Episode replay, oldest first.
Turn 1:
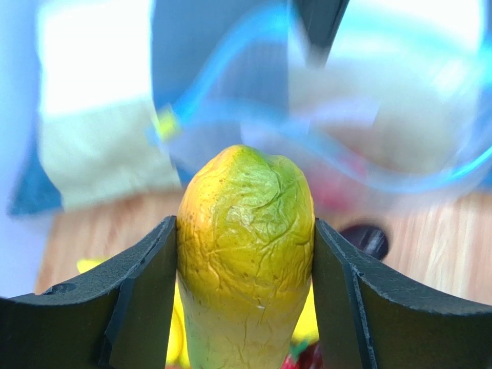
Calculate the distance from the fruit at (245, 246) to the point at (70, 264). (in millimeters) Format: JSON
{"value_mm": 551}

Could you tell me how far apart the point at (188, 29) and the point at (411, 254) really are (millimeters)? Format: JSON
{"value_mm": 385}

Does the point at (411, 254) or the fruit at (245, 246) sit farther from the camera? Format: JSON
{"value": "point at (411, 254)"}

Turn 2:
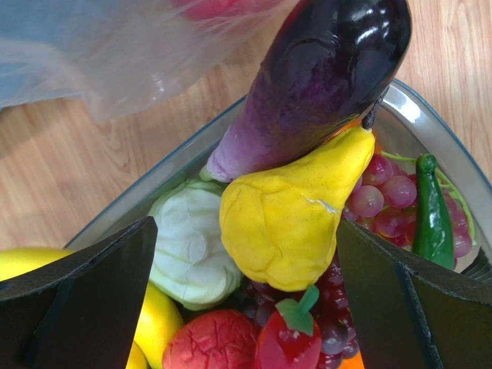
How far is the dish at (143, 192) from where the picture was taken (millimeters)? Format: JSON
{"value_mm": 233}

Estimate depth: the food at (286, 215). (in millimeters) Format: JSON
{"value_mm": 148}

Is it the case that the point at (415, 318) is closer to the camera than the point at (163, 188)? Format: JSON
{"value": true}

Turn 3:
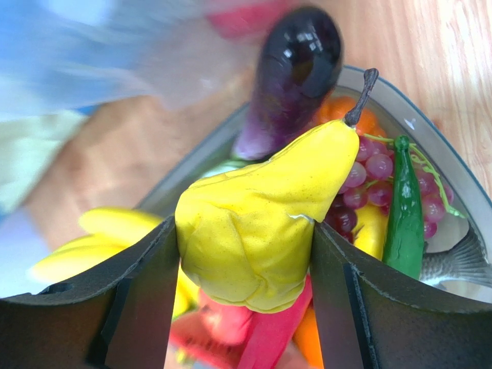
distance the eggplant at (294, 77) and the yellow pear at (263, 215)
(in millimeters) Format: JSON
{"value_mm": 79}

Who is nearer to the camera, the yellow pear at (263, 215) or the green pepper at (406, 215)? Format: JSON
{"value": "yellow pear"}

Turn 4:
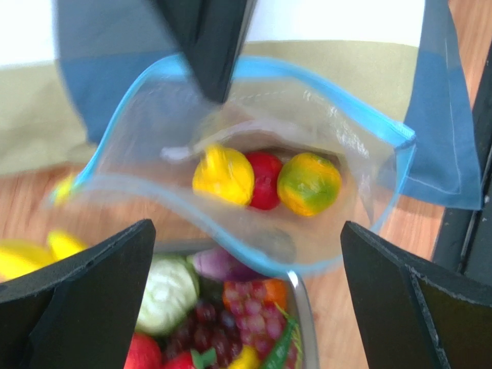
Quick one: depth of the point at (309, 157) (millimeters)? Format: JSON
{"value_mm": 331}

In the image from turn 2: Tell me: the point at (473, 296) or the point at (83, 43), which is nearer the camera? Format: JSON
{"value": "point at (473, 296)"}

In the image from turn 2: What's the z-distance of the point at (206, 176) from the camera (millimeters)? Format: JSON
{"value_mm": 229}

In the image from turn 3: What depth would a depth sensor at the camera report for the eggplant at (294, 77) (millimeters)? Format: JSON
{"value_mm": 169}

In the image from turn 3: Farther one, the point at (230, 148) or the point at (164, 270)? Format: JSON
{"value": "point at (230, 148)"}

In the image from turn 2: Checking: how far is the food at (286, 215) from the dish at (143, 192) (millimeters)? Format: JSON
{"value_mm": 123}

